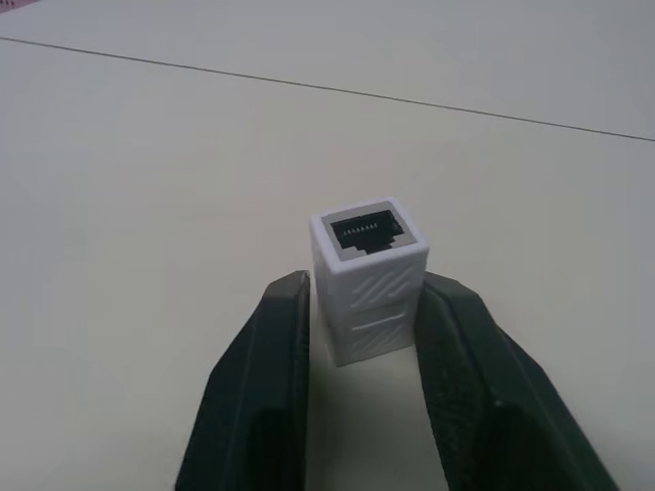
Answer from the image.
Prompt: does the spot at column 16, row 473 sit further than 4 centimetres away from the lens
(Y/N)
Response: Y

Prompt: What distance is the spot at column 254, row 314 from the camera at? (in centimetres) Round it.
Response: That's 8 centimetres.

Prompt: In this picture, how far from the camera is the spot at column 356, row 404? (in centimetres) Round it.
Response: Estimated at 9 centimetres.

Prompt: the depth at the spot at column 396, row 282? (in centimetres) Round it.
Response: The spot at column 396, row 282 sits about 8 centimetres away.

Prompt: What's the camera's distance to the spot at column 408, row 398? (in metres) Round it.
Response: Maybe 0.09 metres.

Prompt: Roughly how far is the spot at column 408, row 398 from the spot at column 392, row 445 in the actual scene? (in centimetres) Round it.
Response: It comes to 1 centimetre.

